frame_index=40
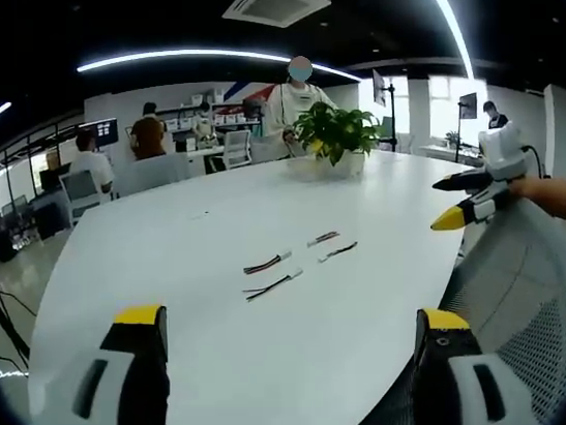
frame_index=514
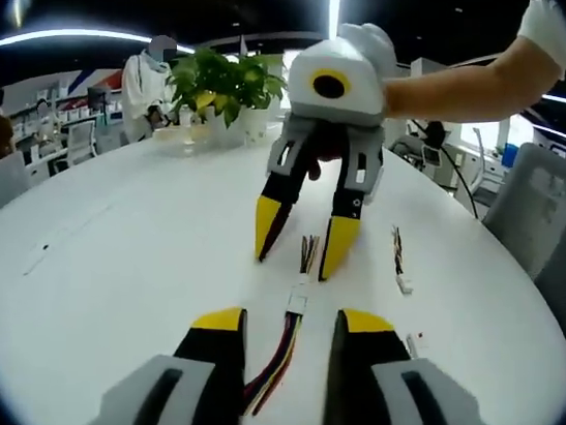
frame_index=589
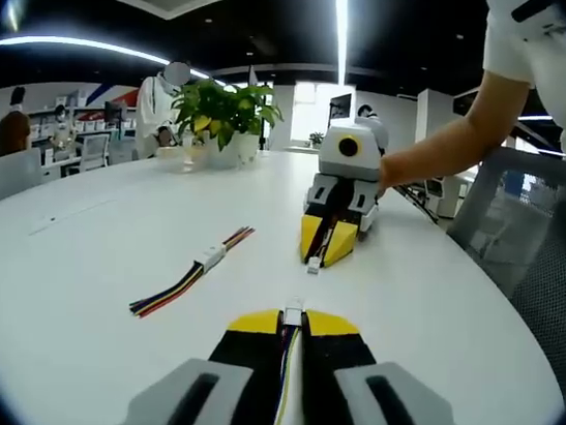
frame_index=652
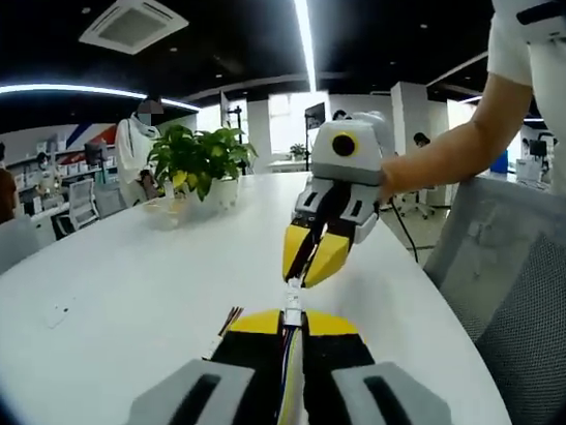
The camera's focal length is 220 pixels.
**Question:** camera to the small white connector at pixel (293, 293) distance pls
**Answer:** Approximately 13.7cm.

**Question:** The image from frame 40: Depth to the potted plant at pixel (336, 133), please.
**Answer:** Approximately 78.5cm.

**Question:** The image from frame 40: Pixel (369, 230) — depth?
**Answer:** Approximately 44.8cm.

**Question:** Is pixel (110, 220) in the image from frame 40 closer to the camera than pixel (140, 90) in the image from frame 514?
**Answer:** Yes.

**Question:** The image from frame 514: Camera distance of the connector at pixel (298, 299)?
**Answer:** Approximately 13.6cm.

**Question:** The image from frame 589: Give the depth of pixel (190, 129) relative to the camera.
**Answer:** Approximately 69.9cm.

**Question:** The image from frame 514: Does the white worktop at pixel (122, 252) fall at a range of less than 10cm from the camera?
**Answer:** No.

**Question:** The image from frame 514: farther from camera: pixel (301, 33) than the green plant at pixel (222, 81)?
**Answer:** Yes.

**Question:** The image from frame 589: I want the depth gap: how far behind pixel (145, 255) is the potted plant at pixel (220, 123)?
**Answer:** Approximately 41.1cm.

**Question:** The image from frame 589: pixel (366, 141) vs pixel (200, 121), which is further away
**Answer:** Pixel (200, 121).

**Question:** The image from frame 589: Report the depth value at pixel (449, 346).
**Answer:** Approximately 8.5cm.

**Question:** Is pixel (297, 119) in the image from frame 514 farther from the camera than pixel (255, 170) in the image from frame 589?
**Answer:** No.

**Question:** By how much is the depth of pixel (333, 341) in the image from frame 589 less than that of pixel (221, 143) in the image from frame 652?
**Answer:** 56.5cm.

